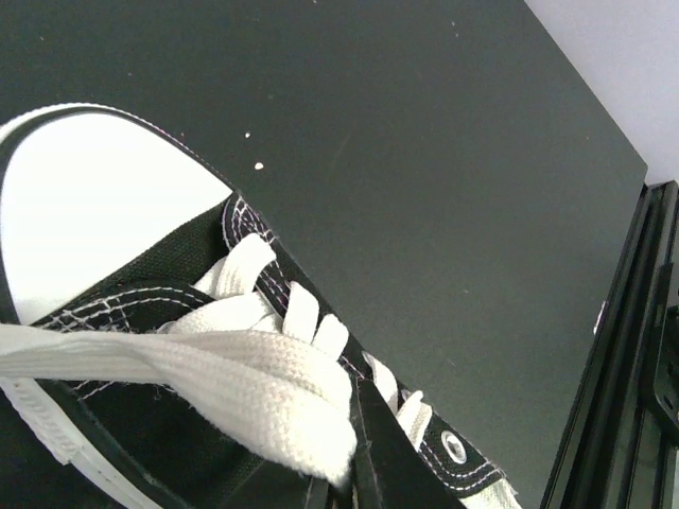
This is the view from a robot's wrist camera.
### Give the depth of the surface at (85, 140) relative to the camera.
Approx. 11.8 centimetres

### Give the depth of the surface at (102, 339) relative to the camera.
Approx. 8.5 centimetres

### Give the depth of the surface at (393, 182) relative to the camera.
Approx. 24.9 centimetres

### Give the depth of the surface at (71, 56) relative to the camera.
Approx. 17.0 centimetres

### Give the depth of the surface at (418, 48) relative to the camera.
Approx. 32.9 centimetres

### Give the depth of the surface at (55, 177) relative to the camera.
Approx. 11.0 centimetres

